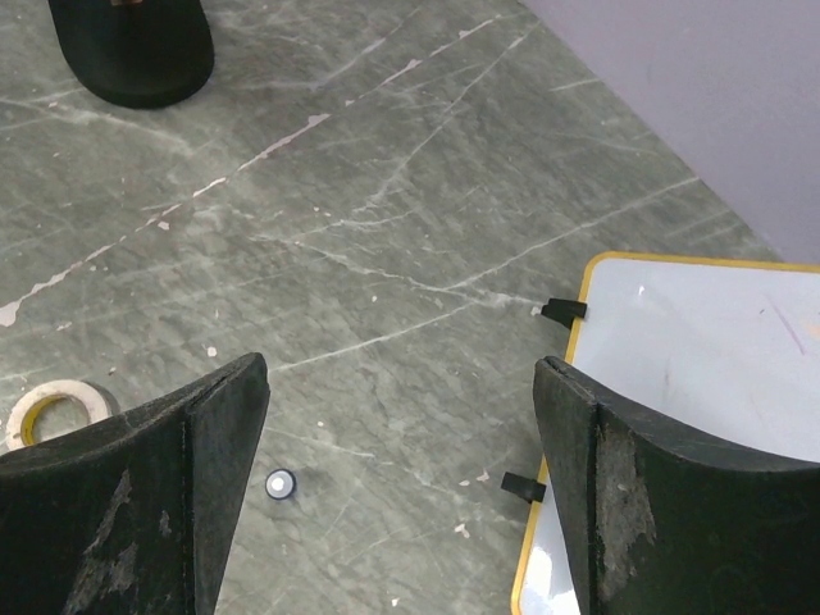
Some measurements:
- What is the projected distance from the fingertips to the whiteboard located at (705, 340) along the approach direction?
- 13.3 centimetres
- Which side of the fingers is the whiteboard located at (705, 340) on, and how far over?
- 21.4 centimetres right
